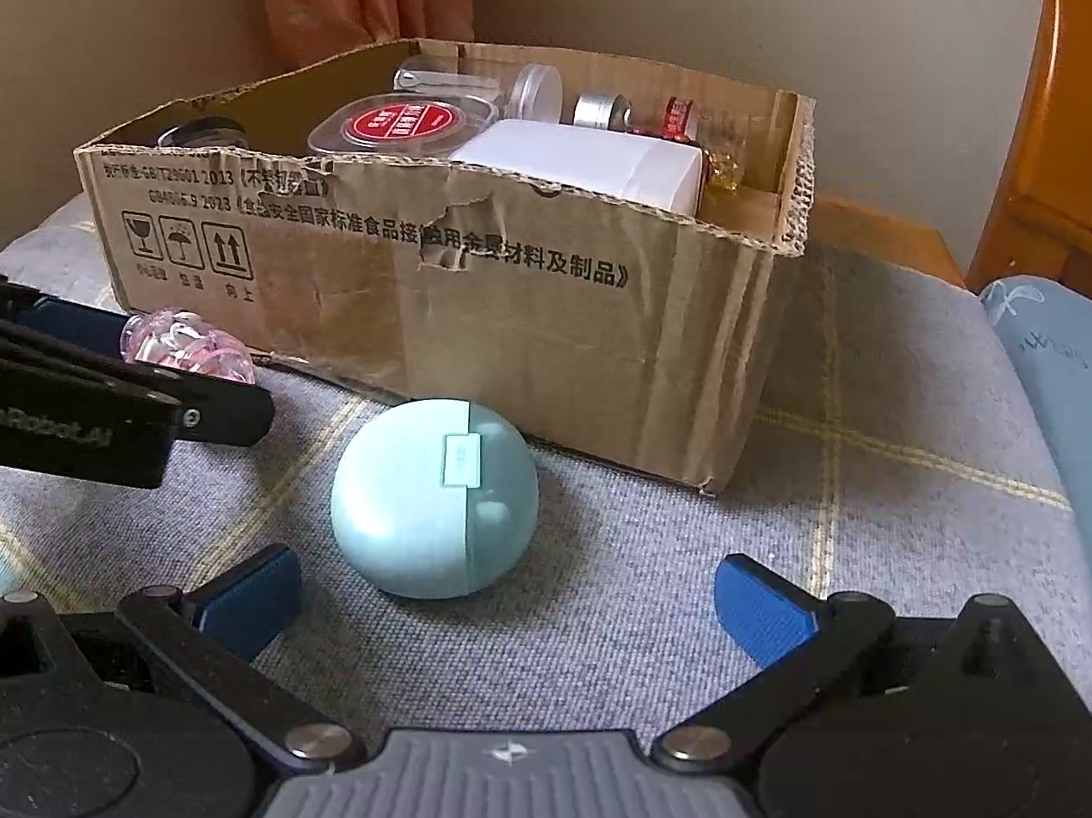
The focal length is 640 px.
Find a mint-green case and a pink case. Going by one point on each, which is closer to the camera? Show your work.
Mint-green case: at (434, 497), depth ≈ 14.5 cm
Pink case: at (188, 346), depth ≈ 18.3 cm
Compare the depths: 14.5 < 18.3
Closer: mint-green case
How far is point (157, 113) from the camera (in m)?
0.221
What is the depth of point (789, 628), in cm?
9.9
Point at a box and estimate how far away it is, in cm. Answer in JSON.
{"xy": [532, 307], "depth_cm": 15.5}
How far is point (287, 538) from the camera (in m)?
0.162
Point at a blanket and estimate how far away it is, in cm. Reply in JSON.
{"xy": [876, 506], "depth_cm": 17.1}
